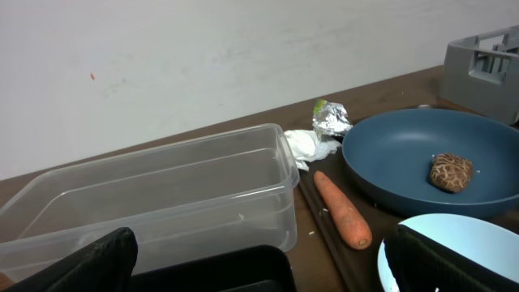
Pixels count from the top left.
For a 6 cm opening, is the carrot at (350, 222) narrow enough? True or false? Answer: True
